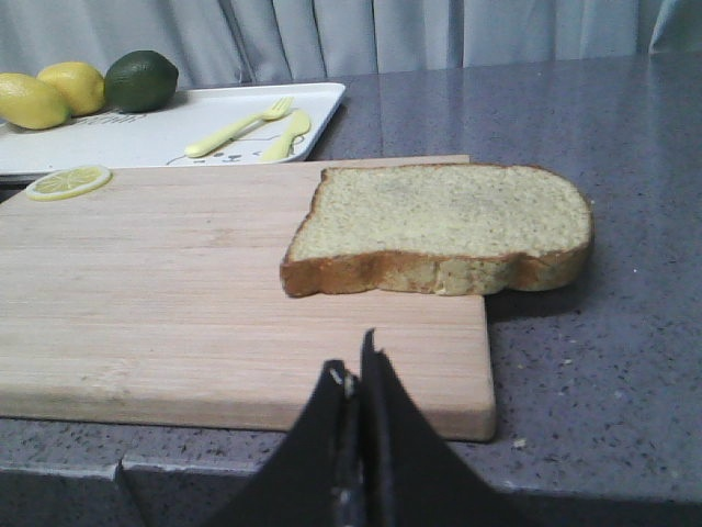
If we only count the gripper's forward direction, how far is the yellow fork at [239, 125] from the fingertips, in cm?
42.9
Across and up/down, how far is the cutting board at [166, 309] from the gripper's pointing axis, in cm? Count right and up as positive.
-8.8, -4.2
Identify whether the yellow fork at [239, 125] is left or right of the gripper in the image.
left
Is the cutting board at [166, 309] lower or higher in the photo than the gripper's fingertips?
Higher.
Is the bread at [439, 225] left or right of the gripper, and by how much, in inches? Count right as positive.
1.6
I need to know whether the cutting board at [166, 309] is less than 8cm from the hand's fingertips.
No.
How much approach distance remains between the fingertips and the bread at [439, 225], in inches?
5.8
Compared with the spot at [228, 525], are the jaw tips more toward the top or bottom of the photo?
Top.
